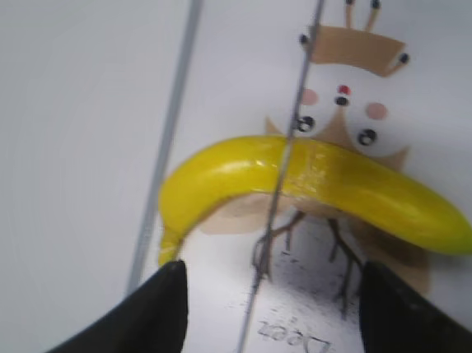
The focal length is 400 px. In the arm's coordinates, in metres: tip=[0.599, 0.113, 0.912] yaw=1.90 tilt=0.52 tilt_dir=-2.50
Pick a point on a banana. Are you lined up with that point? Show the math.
Banana: at (347, 185)
Where the gripper would land: (307, 266)
Gap right in the image ≈ 0.024 m
Gap up in the image ≈ 0.047 m
Image right, in the arm's axes = (cos(yaw), sin(yaw)) = (cos(1.90), sin(1.90)) = (-0.323, 0.946)
Image up, in the arm's axes = (-sin(yaw), cos(yaw)) = (-0.946, -0.323)
Move = gap right * image right + gap up * image up = 0.024 * (-0.323, 0.946) + 0.047 * (-0.946, -0.323) = (-0.052, 0.008) m
Target = tip + move = (0.599, 0.113) + (-0.052, 0.008) = (0.547, 0.121) m
Distance to move = sqrt((-0.052)^2 + 0.008^2) = 0.053 m
Lined up (within 0.02 m)? 0.053 >= 0.02, so no
